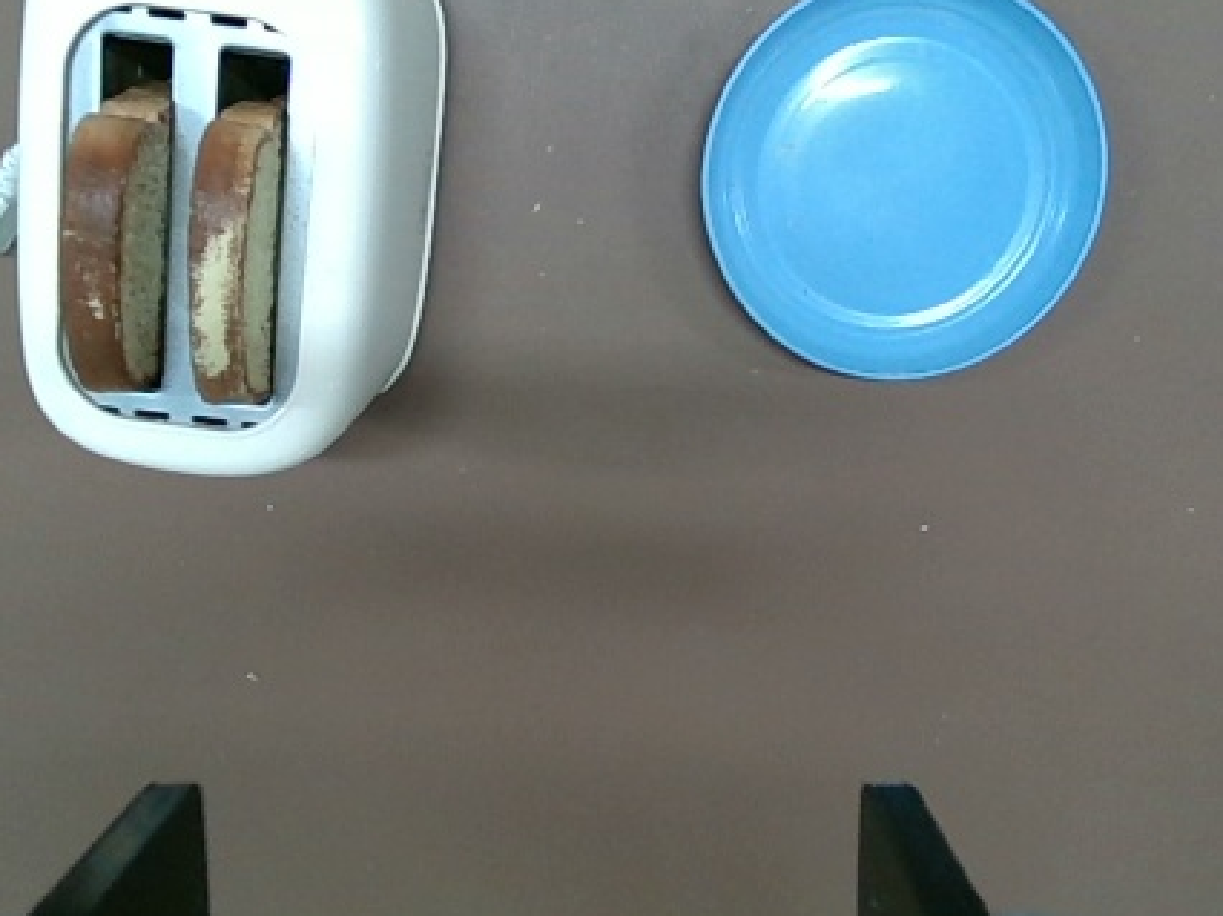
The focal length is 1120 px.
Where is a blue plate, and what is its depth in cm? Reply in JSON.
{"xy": [905, 145], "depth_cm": 54.8}
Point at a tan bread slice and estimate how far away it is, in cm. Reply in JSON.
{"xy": [116, 179], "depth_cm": 36.2}
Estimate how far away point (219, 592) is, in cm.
60.4
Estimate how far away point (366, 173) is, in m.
0.406
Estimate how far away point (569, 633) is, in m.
0.613
